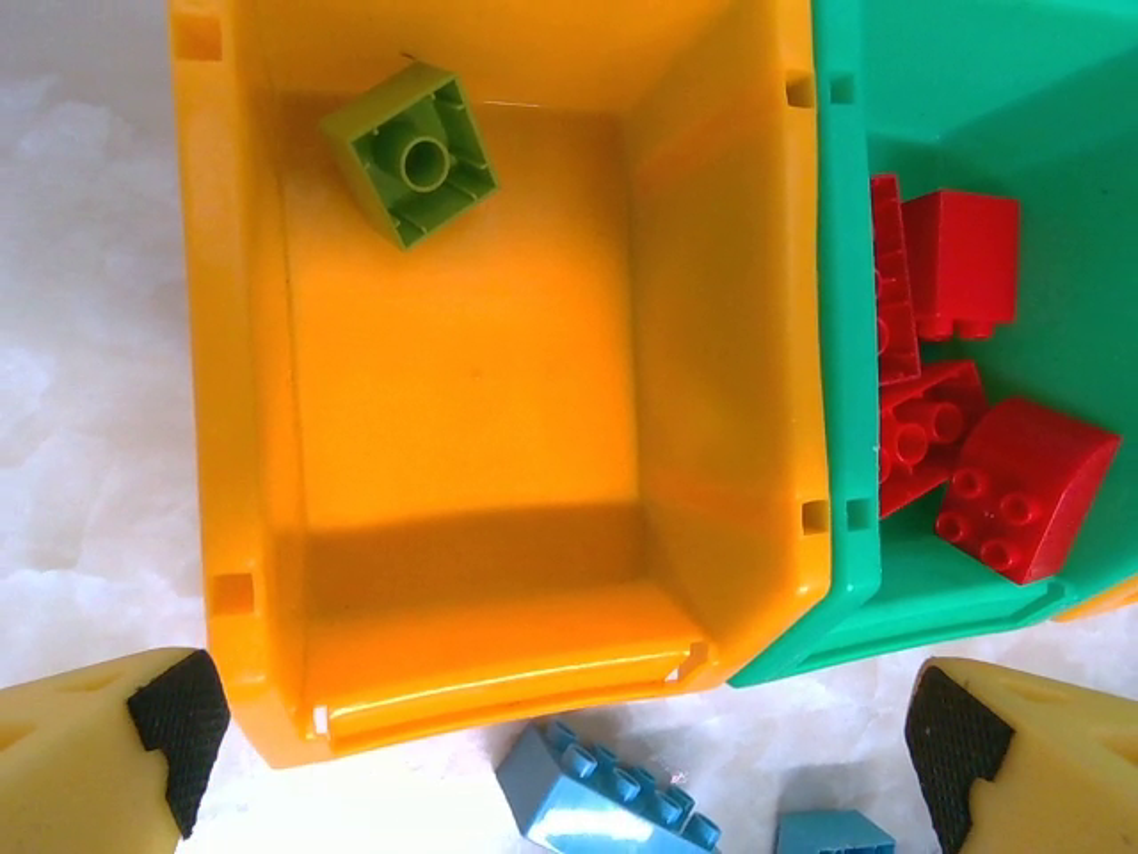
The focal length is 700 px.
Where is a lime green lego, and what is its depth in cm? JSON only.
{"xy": [404, 141], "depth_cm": 16.5}
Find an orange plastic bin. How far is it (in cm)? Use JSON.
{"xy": [511, 454], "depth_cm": 20.7}
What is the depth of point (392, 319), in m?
0.20
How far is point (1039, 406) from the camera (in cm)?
21.4
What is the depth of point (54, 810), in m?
0.07
